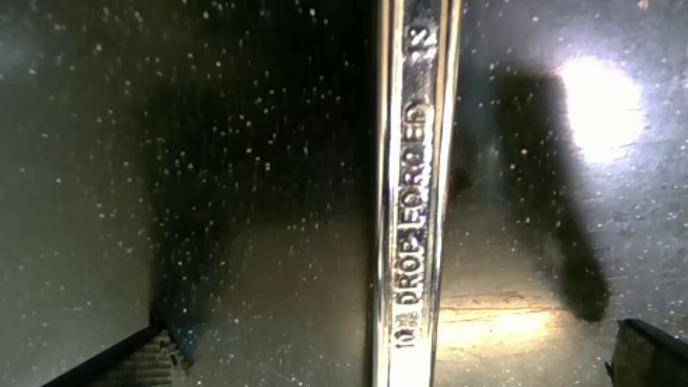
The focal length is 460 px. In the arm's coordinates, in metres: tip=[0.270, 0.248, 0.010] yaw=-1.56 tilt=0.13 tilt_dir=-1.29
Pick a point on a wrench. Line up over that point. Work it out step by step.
Wrench: pixel (418, 142)
Spot straight below the gripper: (381, 345)
Error right in the image ≈ 0.007 m
Error up in the image ≈ 0.045 m
Image right, in the arm's axes = (cos(yaw), sin(yaw)) = (cos(-1.56), sin(-1.56)) = (0.011, -1.000)
Image up, in the arm's axes = (-sin(yaw), cos(yaw)) = (1.000, 0.011)
Move = error right × image right + error up × image up = 0.007 × (0.011, -1.000) + 0.045 × (1.000, 0.011) = (0.045, -0.007) m
New position = tip + move = (0.270, 0.248) + (0.045, -0.007) = (0.315, 0.241) m
Length of the move = √(0.045² + (-0.007)²) = 0.046 m
Already lined up (within 0.02 m)? 0.046 ≥ 0.02, so no
